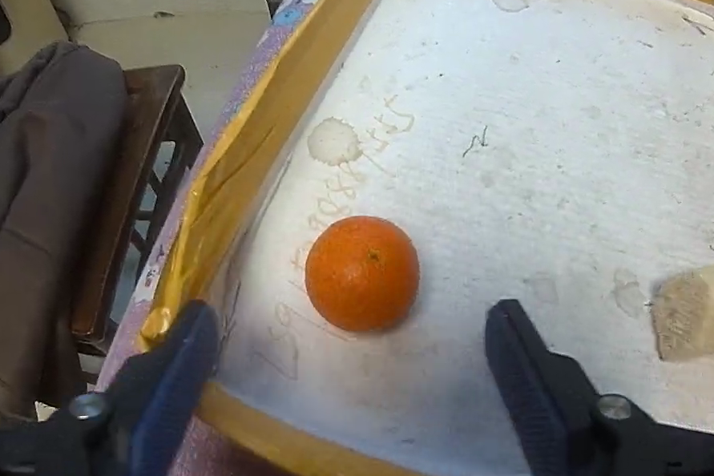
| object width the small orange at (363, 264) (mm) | 33 |
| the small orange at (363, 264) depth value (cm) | 13.5 |
